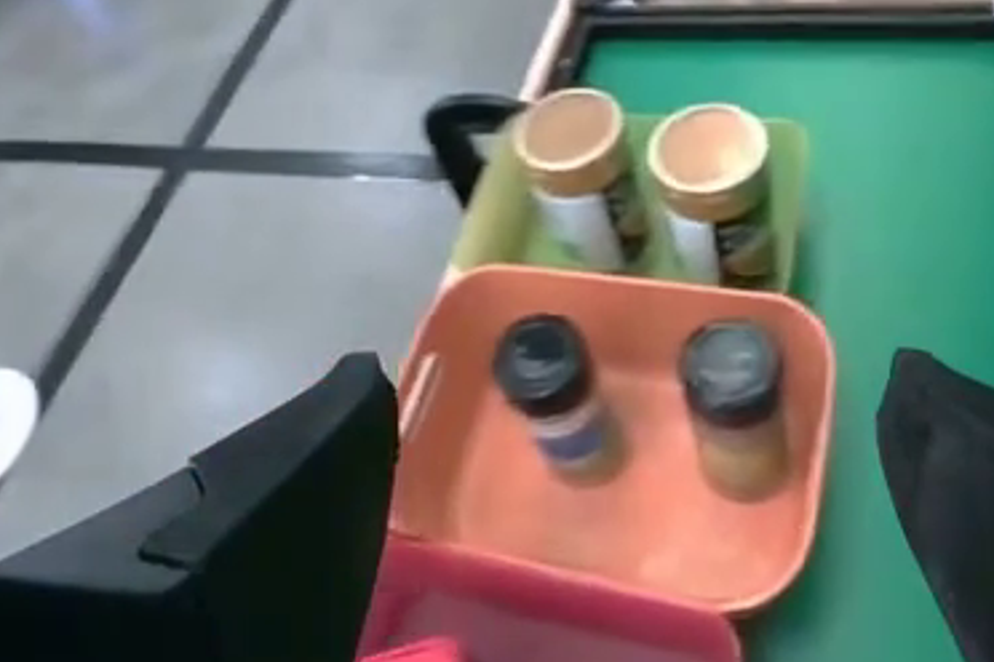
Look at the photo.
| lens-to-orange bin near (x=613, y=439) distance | 437mm |
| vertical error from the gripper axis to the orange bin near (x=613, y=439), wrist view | down by 184mm |
